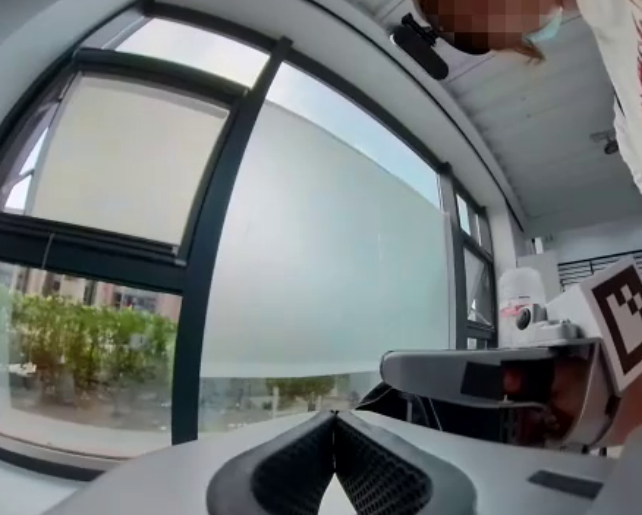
Input: Which one is deeper in the image, the spot at pixel x=336, y=118 or the spot at pixel x=380, y=99?
Output: the spot at pixel x=380, y=99
Input: Which one is deeper in the image, the spot at pixel x=311, y=167 or the spot at pixel x=288, y=279?
Output: the spot at pixel x=311, y=167
Input: Which one is deeper in the image, the spot at pixel x=371, y=396 or the spot at pixel x=529, y=236?
Output: the spot at pixel x=529, y=236
Input: How far from the camera would you say the spot at pixel x=412, y=185 is, in metres?
Output: 1.66 metres
Input: Give an estimate of the distance between the spot at pixel x=412, y=185 and the spot at pixel x=371, y=396. In metres, please.
Output: 1.60 metres
